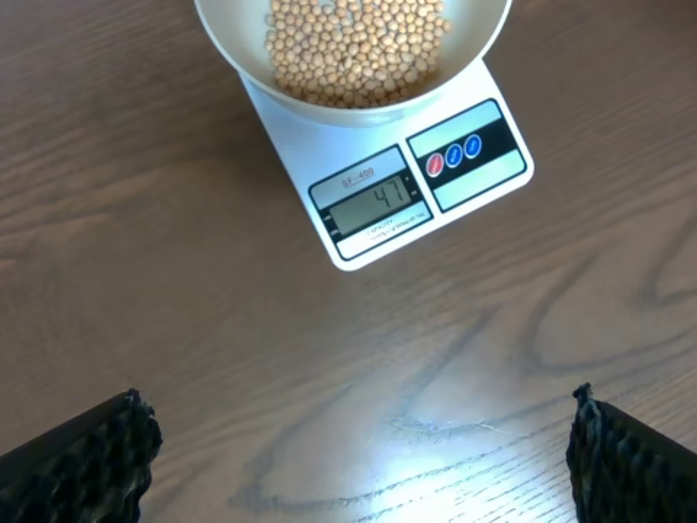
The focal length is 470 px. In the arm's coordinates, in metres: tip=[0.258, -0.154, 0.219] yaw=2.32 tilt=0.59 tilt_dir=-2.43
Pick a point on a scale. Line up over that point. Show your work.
Scale: at (391, 179)
Going straight down, the gripper lands at: (358, 355)
Gap right in the image ~ 0.021 m
Gap up in the image ~ 0.116 m
Image right, in the arm's axes = (cos(yaw), sin(yaw)) = (cos(2.32), sin(2.32)) = (-0.681, 0.732)
Image up, in the arm's axes = (-sin(yaw), cos(yaw)) = (-0.732, -0.681)
Move = gap right * image right + gap up * image up = 0.021 * (-0.681, 0.732) + 0.116 * (-0.732, -0.681) = (-0.099, -0.064) m
Goal = tip + move = (0.258, -0.154) + (-0.099, -0.064) = (0.159, -0.218) m
Distance to move = sqrt((-0.099)**2 + (-0.064)**2) = 0.118 m
Lined up before the move (within 0.02 m)? 0.118 >= 0.02, so no
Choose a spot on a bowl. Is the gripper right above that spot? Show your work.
Bowl: at (240, 31)
Going straight down, the gripper lands at: (358, 355)
Gap right in the image ~ -0.072 m
Gap up in the image ~ 0.190 m
Image right, in the arm's axes = (cos(yaw), sin(yaw)) = (cos(2.32), sin(2.32)) = (-0.681, 0.732)
Image up, in the arm's axes = (-sin(yaw), cos(yaw)) = (-0.732, -0.681)
Move = gap right * image right + gap up * image up = -0.072 * (-0.681, 0.732) + 0.190 * (-0.732, -0.681) = (-0.090, -0.182) m
Goal = tip + move = (0.258, -0.154) + (-0.090, -0.182) = (0.168, -0.336) m
Distance to move = sqrt((-0.090)**2 + (-0.182)**2) = 0.203 m
Lined up (within 0.02 m)? 0.203 >= 0.02, so no
